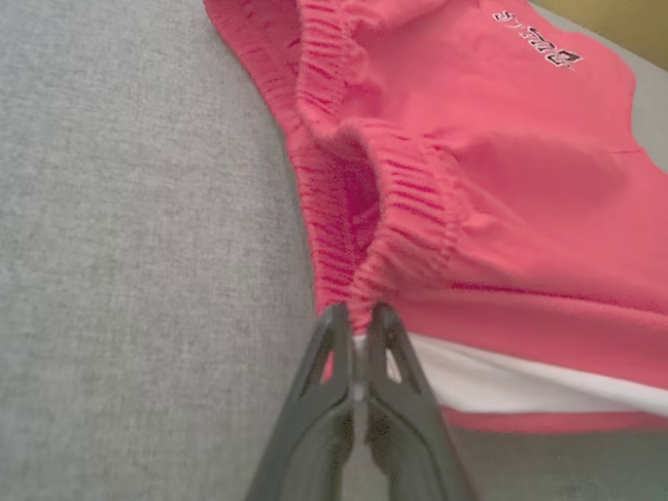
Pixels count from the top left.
Is the spot at pixel (189,347) farther from the camera than the spot at pixel (317,13), or is it the other way around?
Looks like the spot at pixel (317,13).
Report the depth value at the spot at pixel (244,36).
Maybe 20.3 centimetres.
Tell me the distance between the camera and the spot at pixel (152,148).
Approximately 16.7 centimetres.
